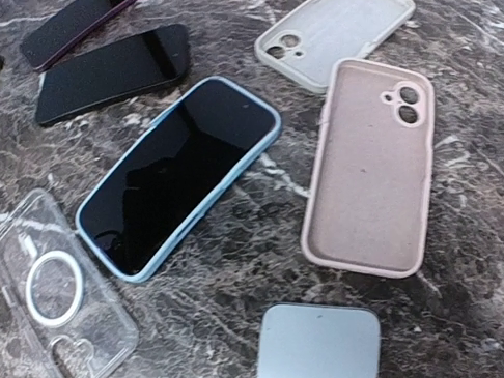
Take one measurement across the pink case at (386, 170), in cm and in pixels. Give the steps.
True span ≈ 7.6 cm
Edges: (315, 158), (430, 178)
Span in the image = sqrt((430 - 315)^2 + (178 - 158)^2) = 117 px
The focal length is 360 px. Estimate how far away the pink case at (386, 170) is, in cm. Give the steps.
Depth = focal length * true span / span in the image = 360 * 7.6 / 117 = 23.4 cm
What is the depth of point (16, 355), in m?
0.199
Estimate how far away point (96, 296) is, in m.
0.212
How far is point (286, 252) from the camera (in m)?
0.221
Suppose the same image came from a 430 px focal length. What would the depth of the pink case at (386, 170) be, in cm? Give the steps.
Depth = focal length * true span / span in the image = 430 * 7.6 / 117 = 27.9 cm
